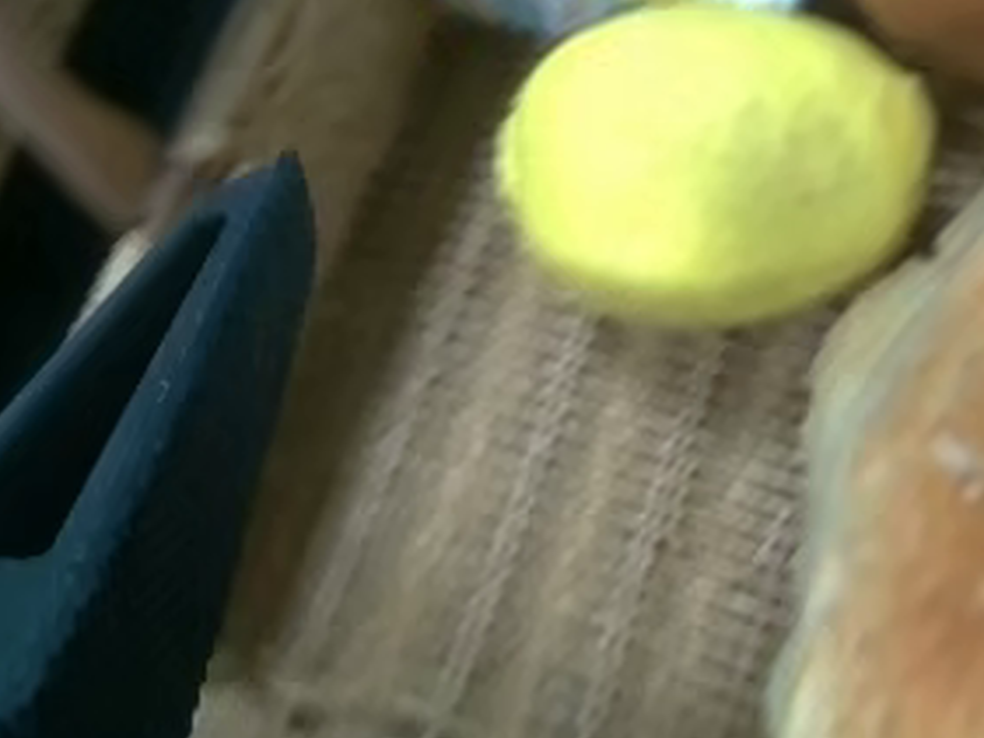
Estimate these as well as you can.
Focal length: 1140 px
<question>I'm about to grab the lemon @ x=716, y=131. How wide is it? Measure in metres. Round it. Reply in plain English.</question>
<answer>Width-wise, the lemon @ x=716, y=131 comes in at 0.08 m.</answer>
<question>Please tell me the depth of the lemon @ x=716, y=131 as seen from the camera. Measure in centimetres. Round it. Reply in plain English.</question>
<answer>Measured from the camera, the lemon @ x=716, y=131 is 19 cm away.</answer>
